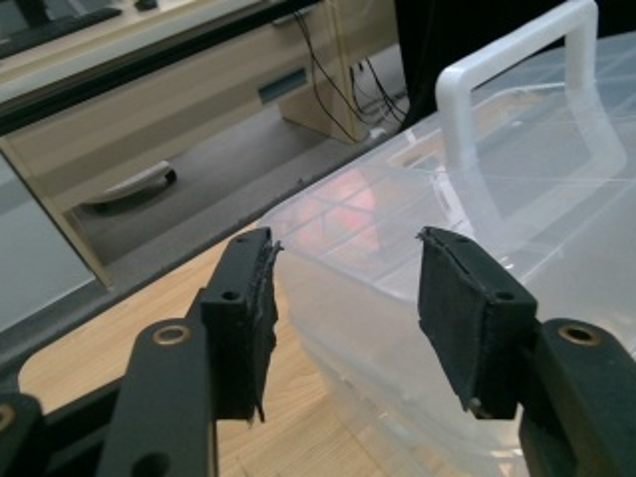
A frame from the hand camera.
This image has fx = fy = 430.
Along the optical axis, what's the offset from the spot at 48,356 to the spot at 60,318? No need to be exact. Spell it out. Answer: Ninety-five centimetres.
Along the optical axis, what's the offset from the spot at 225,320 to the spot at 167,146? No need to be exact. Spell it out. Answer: One hundred thirty-six centimetres.
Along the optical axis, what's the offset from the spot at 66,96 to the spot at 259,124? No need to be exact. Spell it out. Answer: One hundred thirty-five centimetres.
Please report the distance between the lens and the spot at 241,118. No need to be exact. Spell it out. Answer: One hundred fifty-six centimetres.
